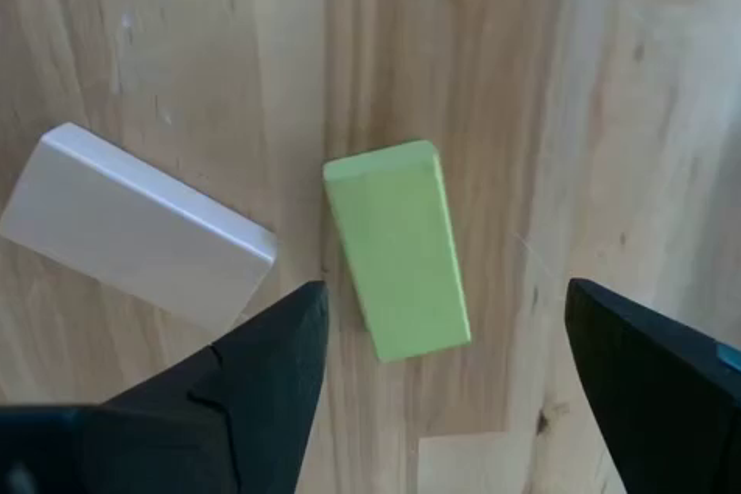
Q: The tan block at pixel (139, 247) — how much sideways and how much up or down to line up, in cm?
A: 8.2 cm left and 0.0 cm up
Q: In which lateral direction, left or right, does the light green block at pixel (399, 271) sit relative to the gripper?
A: Left
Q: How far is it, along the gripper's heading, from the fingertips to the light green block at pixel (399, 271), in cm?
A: 2.8 cm
